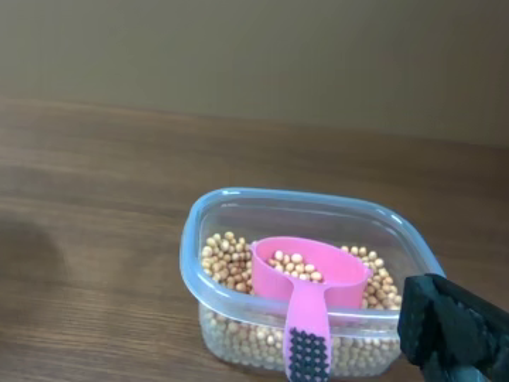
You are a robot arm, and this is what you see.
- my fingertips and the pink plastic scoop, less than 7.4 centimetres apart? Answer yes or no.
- no
